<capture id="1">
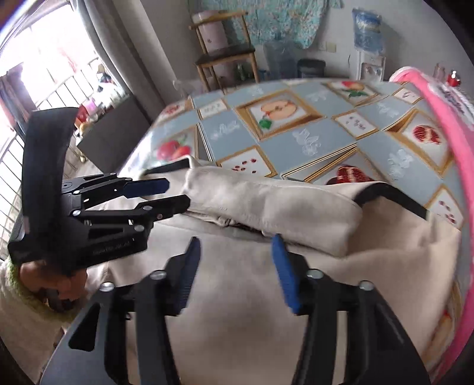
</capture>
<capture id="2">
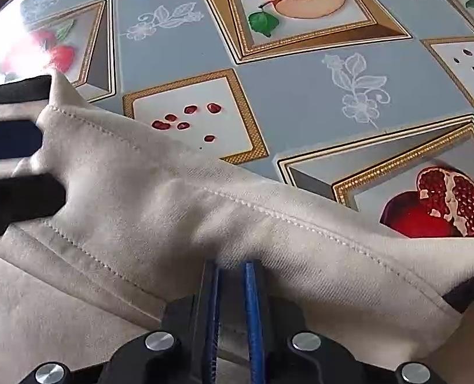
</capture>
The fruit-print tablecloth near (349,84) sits 19.9 centimetres from the camera.
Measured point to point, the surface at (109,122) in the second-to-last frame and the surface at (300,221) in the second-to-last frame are 143.7 centimetres apart.
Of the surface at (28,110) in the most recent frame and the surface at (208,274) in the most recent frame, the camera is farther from the surface at (28,110) in the most recent frame.
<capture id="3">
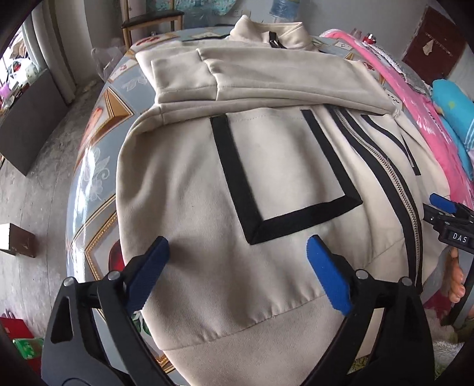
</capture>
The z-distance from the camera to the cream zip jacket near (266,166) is 14.7 centimetres.
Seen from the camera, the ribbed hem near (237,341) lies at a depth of 8.5 centimetres.
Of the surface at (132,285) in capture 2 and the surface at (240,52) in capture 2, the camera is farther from the surface at (240,52) in capture 2.
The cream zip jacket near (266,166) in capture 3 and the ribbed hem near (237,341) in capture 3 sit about 13.2 centimetres from each other.
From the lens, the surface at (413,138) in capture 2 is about 17.9 centimetres away.
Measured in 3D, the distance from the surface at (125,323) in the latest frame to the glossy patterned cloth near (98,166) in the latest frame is 15.4 centimetres.
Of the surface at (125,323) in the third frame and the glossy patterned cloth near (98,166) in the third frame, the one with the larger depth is the glossy patterned cloth near (98,166) in the third frame.
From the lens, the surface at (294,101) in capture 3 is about 18.7 centimetres away.
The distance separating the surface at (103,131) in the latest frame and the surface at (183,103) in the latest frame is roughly 10.0 centimetres.
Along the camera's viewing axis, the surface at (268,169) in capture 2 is 17.1 centimetres out.
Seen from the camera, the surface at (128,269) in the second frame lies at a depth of 12.4 centimetres.
